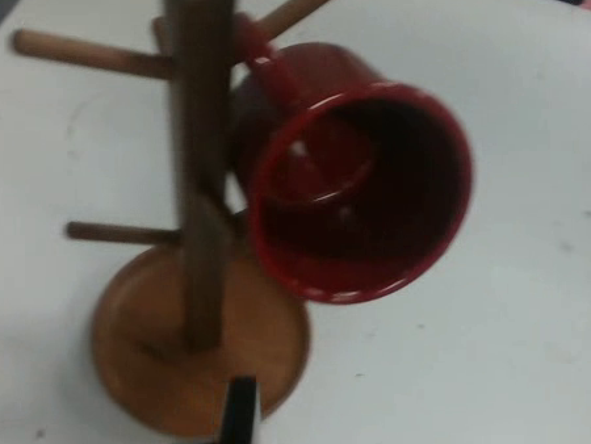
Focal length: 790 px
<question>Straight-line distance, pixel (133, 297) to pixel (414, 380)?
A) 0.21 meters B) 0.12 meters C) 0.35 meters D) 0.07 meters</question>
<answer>A)</answer>
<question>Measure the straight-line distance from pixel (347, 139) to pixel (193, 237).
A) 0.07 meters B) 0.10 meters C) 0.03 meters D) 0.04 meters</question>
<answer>B)</answer>
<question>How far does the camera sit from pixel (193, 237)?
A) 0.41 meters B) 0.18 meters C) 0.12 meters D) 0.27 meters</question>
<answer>A)</answer>
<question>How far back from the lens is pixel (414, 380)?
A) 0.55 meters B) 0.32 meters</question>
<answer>A)</answer>
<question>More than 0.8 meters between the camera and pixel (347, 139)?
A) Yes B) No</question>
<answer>B)</answer>
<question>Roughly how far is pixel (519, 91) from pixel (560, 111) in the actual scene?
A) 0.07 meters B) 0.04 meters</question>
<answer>B)</answer>
